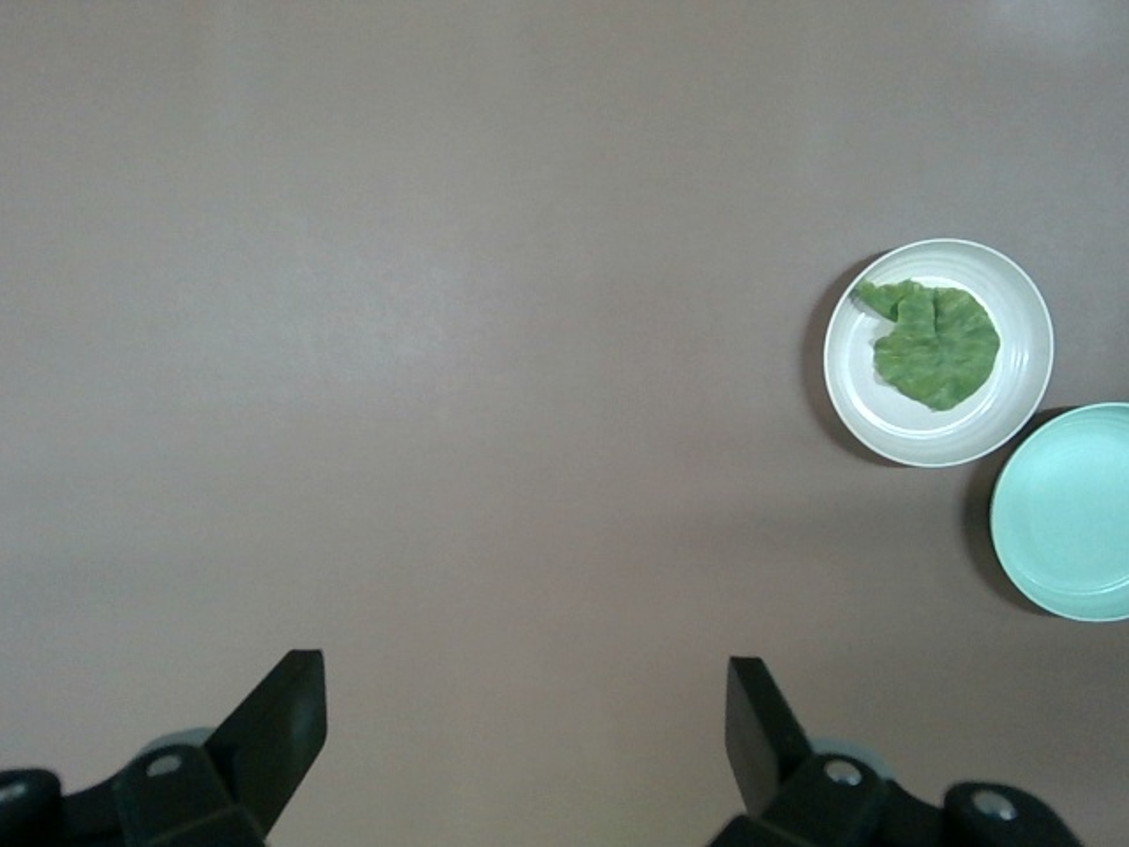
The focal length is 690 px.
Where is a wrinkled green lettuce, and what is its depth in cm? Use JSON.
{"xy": [935, 344], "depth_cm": 60.0}
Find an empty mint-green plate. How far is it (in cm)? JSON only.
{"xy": [1068, 512], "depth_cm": 62.1}
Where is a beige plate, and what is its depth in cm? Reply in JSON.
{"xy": [847, 382], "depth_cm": 60.9}
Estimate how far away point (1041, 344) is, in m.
0.594
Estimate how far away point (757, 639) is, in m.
0.649
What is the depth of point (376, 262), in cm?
62.2
